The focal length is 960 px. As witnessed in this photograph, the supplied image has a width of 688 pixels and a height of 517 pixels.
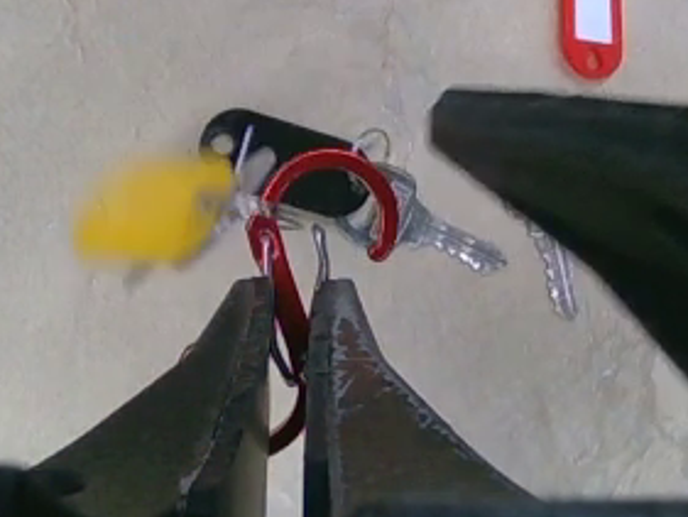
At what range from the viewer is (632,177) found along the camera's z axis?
0.327ft

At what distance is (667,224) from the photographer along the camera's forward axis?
10.4cm

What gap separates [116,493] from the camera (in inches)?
2.82

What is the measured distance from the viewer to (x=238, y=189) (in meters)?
0.259

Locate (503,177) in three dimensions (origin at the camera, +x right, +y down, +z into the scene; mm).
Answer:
(20, -10, 119)

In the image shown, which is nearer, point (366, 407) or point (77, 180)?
point (366, 407)

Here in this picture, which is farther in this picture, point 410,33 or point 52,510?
point 410,33

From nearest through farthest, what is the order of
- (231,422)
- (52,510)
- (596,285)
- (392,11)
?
1. (52,510)
2. (231,422)
3. (392,11)
4. (596,285)

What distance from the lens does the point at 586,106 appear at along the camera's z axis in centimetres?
10.8

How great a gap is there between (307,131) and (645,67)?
0.383 feet

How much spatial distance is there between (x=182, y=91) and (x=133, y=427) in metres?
0.178

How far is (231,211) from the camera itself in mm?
259

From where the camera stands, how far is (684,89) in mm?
306

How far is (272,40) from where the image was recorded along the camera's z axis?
0.263 metres

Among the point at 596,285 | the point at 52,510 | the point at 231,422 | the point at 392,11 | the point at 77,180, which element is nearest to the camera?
the point at 52,510

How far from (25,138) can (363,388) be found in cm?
17.2

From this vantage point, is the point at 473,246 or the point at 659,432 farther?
the point at 659,432

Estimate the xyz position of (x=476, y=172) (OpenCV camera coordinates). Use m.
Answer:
(0.017, -0.011, 0.124)

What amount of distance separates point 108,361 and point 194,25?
9.2 centimetres

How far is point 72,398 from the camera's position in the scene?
0.248 metres

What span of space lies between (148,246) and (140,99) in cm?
3.9

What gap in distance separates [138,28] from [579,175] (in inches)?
6.86

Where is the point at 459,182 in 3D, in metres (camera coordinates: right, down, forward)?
(0.034, -0.023, 0.281)
